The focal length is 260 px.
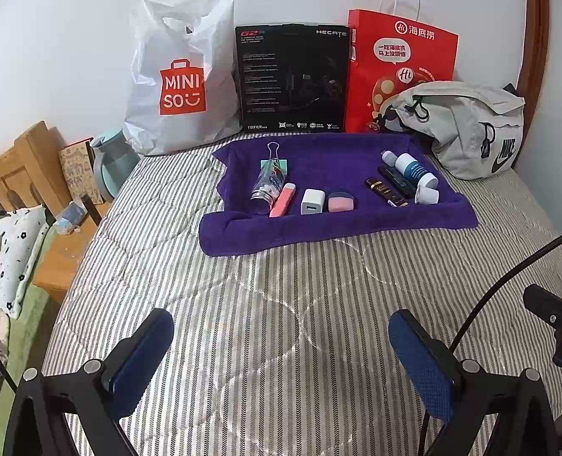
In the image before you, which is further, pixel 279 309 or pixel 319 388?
pixel 279 309

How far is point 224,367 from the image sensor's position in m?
0.212

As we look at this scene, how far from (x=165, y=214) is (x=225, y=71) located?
0.278 meters

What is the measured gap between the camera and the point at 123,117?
21.84 inches

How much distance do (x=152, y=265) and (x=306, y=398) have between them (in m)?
0.240

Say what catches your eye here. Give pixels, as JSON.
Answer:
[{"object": "thin black cable", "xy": [509, 278]}]

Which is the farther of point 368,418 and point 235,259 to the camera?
point 235,259

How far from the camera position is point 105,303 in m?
0.259

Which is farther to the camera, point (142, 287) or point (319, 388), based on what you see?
point (142, 287)

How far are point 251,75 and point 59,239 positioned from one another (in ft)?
2.260

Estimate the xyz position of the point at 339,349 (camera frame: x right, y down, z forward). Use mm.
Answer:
(55, 114, 220)

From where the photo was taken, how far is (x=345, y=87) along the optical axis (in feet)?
1.461

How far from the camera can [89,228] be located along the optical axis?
0.580m

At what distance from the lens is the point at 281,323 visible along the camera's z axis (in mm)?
243

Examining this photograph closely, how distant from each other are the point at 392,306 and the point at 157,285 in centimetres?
26.8

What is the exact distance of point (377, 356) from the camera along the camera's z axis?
0.212 meters

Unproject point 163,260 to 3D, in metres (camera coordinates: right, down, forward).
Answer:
(-0.149, 0.040, 0.304)

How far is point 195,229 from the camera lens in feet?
1.123
